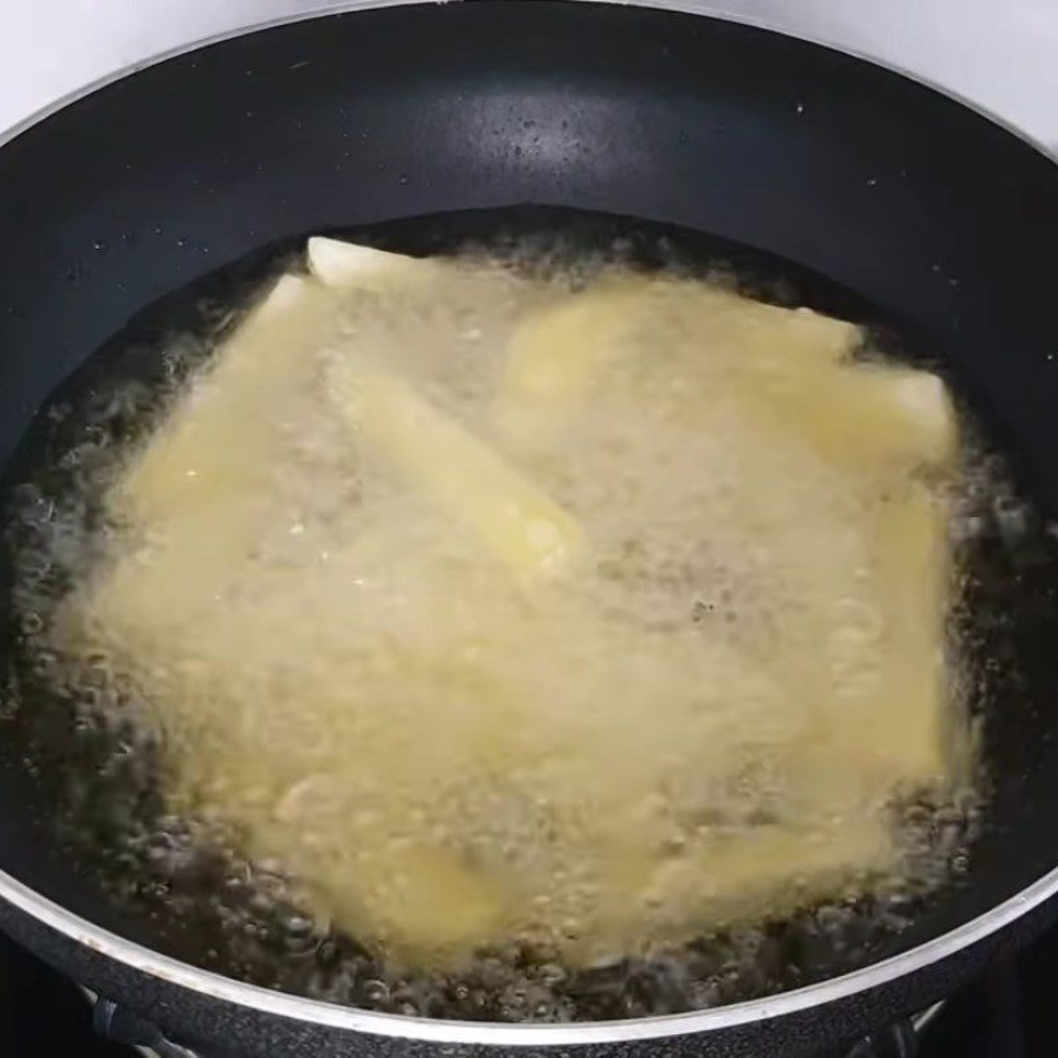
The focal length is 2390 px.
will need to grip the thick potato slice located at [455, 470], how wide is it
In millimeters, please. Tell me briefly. About 14 mm across.
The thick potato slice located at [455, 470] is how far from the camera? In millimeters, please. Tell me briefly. Approximately 467 mm.
